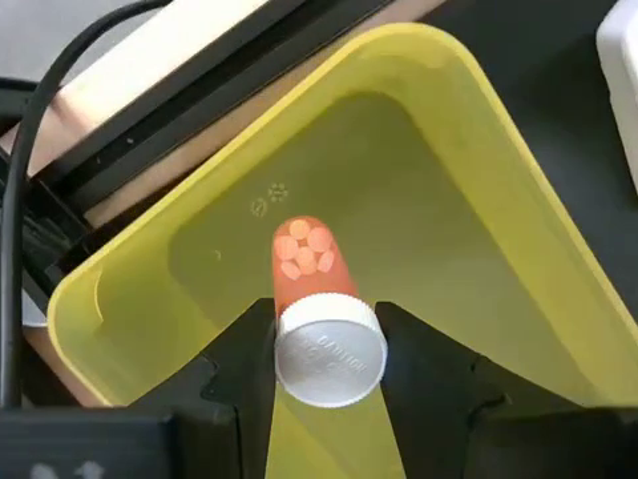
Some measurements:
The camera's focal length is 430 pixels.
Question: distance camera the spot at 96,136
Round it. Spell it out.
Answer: Fifteen centimetres.

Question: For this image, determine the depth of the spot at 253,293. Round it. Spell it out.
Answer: Nineteen centimetres.

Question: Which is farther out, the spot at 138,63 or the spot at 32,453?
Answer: The spot at 138,63.

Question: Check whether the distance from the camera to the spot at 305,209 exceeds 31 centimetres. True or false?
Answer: False.

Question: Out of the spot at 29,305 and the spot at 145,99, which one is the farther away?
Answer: The spot at 29,305.

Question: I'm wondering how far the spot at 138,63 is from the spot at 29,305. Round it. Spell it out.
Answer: Eleven centimetres.

